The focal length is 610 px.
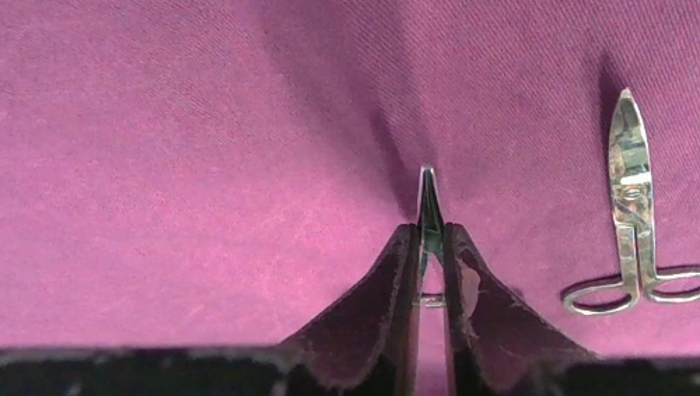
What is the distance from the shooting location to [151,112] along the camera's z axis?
13.1cm

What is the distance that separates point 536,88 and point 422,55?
0.03 meters

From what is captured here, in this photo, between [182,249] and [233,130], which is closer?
[233,130]

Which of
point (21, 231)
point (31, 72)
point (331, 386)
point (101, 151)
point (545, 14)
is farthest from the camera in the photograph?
point (21, 231)

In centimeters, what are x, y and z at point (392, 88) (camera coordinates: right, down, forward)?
(0.9, -2.2, 12.0)

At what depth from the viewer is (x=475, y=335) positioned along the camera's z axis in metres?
0.08

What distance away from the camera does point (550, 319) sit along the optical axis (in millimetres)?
230

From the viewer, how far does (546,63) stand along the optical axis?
0.11 m

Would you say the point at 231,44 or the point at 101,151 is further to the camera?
the point at 101,151

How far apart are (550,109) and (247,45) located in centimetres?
6.3

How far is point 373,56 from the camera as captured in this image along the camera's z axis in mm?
112

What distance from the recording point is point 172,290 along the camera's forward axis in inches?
8.34

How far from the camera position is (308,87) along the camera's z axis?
12.1 cm

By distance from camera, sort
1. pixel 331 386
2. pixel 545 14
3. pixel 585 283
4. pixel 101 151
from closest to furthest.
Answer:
pixel 331 386
pixel 545 14
pixel 101 151
pixel 585 283

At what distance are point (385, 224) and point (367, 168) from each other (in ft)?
0.09

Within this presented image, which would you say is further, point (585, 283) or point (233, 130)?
point (585, 283)

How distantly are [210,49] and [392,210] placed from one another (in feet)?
0.22

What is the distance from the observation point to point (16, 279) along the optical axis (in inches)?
8.20

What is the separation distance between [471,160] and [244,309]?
0.12 metres

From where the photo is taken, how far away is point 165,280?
20.6 centimetres

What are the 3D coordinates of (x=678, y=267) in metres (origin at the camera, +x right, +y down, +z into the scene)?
(0.108, 0.023, 0.188)

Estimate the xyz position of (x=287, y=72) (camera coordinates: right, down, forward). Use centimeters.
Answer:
(-1.2, -2.4, 11.8)

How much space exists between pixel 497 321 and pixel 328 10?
58mm
